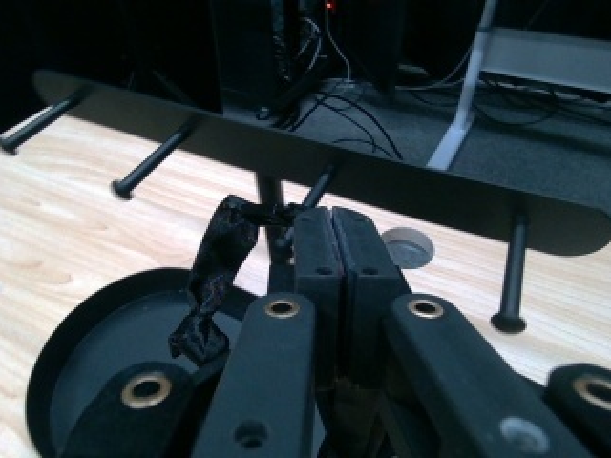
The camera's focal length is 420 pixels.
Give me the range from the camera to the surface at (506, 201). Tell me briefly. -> 13.2 centimeters or so.
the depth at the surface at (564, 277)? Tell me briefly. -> I'd say 33.8 centimeters.
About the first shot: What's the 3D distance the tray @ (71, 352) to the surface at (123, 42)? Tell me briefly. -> Straight line: 143.6 centimeters.
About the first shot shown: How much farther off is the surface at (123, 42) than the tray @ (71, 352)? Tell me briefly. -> That's about 113.2 centimeters.
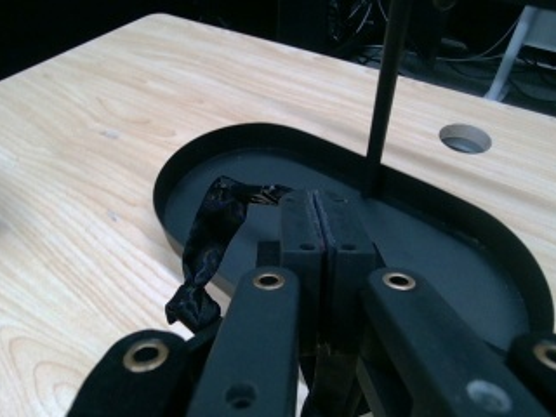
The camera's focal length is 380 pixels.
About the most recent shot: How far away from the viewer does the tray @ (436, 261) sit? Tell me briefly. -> I'd estimate 27.4 centimeters.
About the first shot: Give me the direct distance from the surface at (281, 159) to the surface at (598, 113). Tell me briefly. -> approx 197.8 centimeters
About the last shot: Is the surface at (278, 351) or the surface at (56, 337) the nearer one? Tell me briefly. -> The surface at (278, 351) is in front.
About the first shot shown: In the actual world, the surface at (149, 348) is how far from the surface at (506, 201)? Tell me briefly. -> Looks like 27.0 centimeters.
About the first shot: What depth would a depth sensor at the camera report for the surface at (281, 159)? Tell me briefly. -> It's roughly 16.1 centimeters from the lens.
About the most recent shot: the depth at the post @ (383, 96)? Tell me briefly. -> The post @ (383, 96) sits about 24.5 centimeters away.
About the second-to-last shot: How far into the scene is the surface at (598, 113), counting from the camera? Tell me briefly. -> Somewhere near 168.3 centimeters.
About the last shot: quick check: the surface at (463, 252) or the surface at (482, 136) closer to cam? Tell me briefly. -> The surface at (463, 252) is closer.
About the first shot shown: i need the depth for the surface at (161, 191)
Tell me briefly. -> That's 44.3 centimeters.
